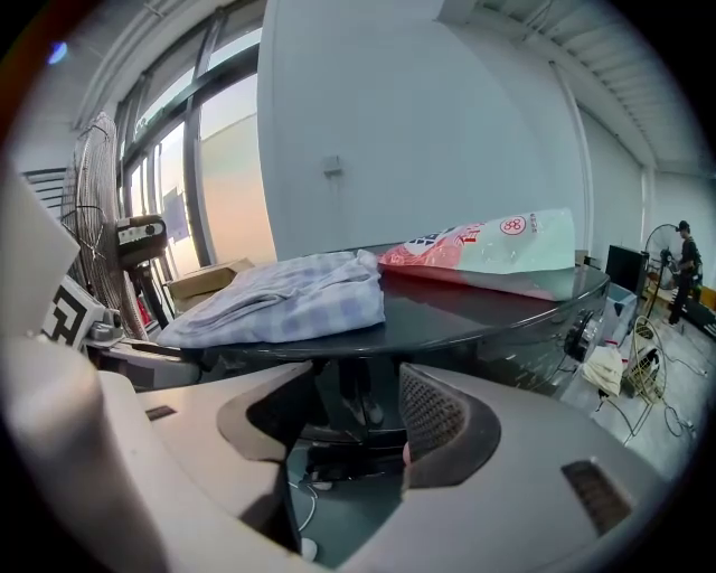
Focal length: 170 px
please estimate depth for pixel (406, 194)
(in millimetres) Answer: 750 millimetres
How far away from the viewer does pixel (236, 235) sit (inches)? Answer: 47.2 inches
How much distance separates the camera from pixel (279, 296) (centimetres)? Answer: 13.1 centimetres
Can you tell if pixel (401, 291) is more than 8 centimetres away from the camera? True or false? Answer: True
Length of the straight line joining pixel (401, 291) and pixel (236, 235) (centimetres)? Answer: 152.4 centimetres
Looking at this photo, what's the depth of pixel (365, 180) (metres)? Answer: 0.740 metres
